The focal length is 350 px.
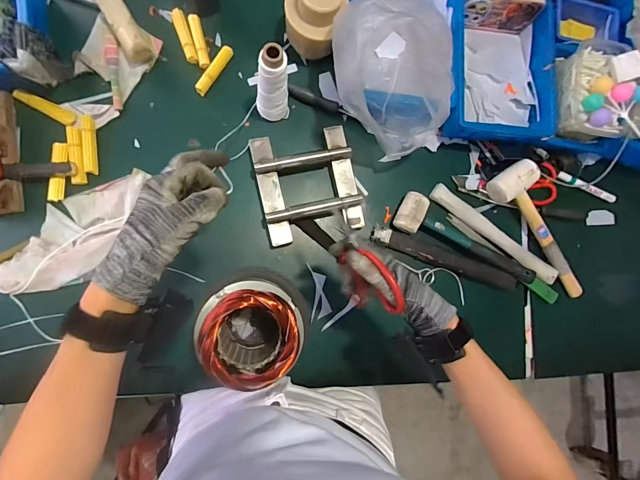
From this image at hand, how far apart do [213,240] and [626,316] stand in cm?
112.4

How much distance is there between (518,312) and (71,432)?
713mm

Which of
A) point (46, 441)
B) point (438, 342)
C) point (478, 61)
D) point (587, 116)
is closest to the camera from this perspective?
point (46, 441)

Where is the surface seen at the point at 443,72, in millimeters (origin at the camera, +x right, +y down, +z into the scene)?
(197, -267, 552)

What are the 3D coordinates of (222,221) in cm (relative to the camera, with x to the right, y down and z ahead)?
(-17.6, -3.3, 62.7)

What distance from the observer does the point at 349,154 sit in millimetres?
630

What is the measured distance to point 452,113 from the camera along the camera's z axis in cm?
62.9

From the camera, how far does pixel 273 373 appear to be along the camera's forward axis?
464 millimetres

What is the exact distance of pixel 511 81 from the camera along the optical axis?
67.7 cm

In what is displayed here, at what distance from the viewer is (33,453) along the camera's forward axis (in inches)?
10.19

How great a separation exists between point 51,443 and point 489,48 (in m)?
0.88

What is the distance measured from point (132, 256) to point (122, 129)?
437 mm

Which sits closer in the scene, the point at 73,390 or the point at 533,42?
the point at 73,390

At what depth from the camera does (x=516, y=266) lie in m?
0.65

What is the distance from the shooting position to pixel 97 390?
292mm

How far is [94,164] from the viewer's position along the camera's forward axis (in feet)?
1.94

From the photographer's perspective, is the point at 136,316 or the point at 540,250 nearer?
the point at 136,316

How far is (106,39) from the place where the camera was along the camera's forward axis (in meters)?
0.61

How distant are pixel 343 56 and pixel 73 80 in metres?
0.47

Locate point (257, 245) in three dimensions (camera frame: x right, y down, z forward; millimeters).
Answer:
(-115, 10, 646)

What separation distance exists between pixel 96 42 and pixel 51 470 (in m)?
0.66

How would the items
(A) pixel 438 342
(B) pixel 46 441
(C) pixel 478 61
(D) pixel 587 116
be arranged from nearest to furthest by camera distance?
(B) pixel 46 441
(A) pixel 438 342
(D) pixel 587 116
(C) pixel 478 61

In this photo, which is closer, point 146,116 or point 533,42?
point 146,116
